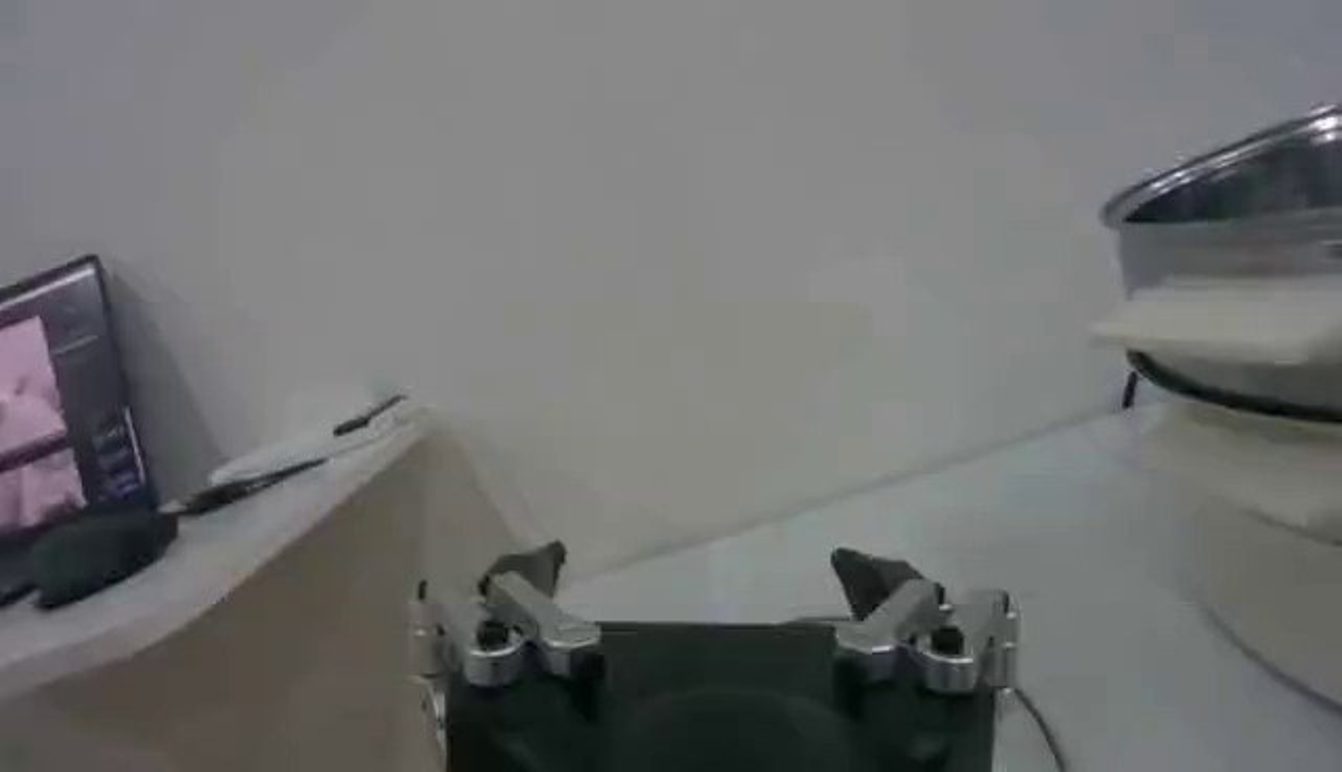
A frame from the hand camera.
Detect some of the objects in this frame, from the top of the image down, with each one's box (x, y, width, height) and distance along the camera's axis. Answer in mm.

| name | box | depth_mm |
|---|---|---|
| metal pot | [1101, 105, 241, 317] | 372 |
| white power strip | [210, 399, 214, 86] | 590 |
| black computer mouse | [29, 512, 149, 96] | 425 |

